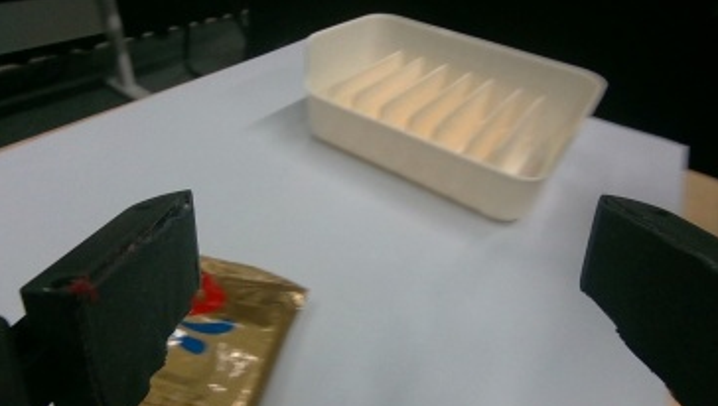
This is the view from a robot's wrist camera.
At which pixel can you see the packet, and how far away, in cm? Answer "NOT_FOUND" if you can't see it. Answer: column 225, row 339, 21.7 centimeters
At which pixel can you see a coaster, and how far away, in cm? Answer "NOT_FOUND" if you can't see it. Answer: NOT_FOUND
